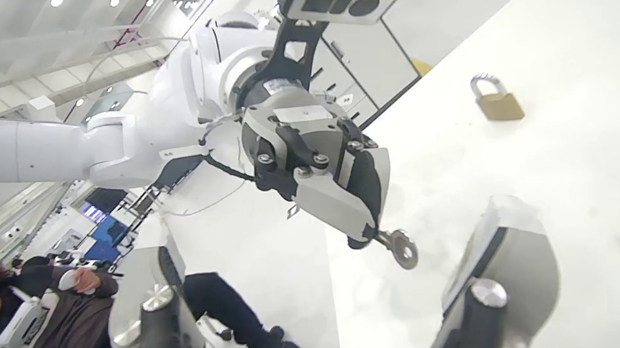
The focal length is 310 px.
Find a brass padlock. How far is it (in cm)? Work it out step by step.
Location: (498, 99)
Endpoints: (480, 109), (507, 90)
Size in the image = sqrt((507 - 480)**2 + (109 - 90)**2) = 33 px
Actual size ~ 3.4 cm
Distance from the camera = focal length * actual size / size in the image = 310 * 3.4 / 33 = 31.9 cm
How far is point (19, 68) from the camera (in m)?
4.53
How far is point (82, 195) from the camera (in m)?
4.81
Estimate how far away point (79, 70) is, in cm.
545.1
